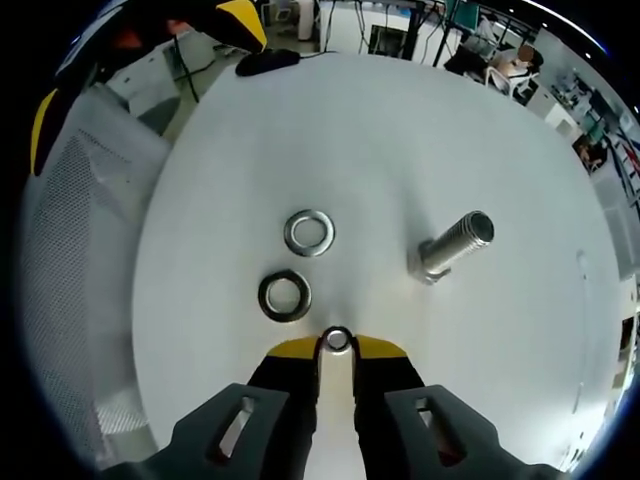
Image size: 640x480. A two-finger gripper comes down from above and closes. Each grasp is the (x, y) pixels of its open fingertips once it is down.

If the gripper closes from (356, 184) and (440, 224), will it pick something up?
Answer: No

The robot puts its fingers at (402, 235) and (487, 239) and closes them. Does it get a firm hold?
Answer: Yes

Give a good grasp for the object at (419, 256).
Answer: [[412, 225], [485, 268]]

